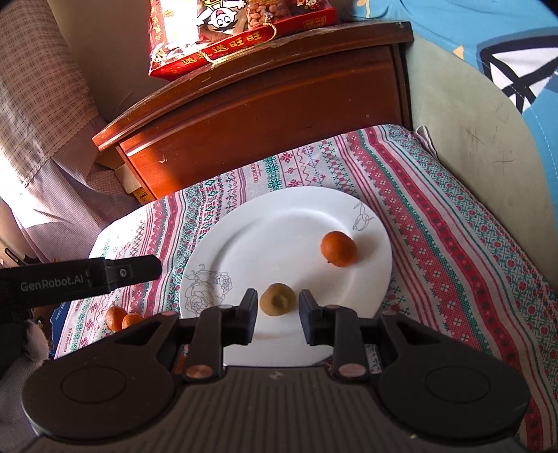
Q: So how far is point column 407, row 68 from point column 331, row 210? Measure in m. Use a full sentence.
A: The straight-line distance between point column 407, row 68 and point column 331, row 210 is 0.250 m.
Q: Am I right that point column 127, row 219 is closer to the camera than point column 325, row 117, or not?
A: No.
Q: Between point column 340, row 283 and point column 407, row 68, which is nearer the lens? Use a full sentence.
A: In the comparison between point column 407, row 68 and point column 340, row 283, the closer to the camera is point column 340, row 283.
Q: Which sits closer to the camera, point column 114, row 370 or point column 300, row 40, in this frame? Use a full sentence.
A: When point column 114, row 370 and point column 300, row 40 are compared by distance to the camera, the closer is point column 114, row 370.
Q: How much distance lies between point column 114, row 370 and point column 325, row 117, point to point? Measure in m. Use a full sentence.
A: Taking depth into account, point column 114, row 370 and point column 325, row 117 are 0.365 m apart.
